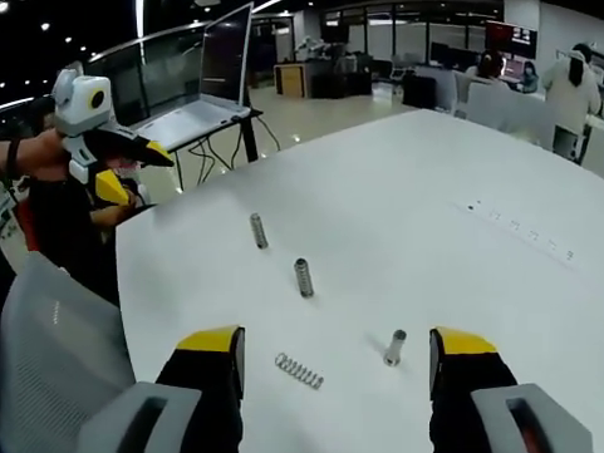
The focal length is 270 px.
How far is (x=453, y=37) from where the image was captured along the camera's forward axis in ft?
12.188

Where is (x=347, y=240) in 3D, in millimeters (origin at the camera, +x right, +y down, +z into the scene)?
(68, 21, 397)

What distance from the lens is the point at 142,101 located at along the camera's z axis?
4705 millimetres

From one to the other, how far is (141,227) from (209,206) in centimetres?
16.4

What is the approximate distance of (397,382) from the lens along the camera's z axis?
21.9cm

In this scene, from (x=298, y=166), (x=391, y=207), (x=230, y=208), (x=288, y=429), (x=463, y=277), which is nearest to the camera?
(x=288, y=429)

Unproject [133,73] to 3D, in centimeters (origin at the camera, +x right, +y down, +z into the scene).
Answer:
(-387.9, -330.1, 432.4)

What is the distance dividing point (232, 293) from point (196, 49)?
633.4 cm

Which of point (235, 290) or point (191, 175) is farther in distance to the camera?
point (191, 175)

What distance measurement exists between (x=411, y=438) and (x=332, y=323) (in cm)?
15.8

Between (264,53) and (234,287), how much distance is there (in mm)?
6290

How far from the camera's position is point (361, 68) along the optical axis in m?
4.548

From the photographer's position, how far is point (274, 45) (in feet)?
16.707

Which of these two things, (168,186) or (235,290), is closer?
(235,290)

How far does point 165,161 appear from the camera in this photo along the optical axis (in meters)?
0.306

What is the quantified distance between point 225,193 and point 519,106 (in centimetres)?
121.3

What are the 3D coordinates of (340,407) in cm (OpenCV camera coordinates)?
(3.2, 17.3, 20.9)

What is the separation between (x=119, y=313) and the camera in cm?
33.3

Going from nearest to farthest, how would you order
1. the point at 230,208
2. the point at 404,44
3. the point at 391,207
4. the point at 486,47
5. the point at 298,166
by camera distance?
the point at 391,207, the point at 230,208, the point at 298,166, the point at 486,47, the point at 404,44

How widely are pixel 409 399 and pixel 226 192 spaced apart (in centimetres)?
50.7

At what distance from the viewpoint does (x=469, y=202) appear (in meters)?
0.431

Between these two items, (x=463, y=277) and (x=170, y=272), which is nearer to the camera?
(x=463, y=277)

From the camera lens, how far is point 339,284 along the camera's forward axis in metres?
0.333
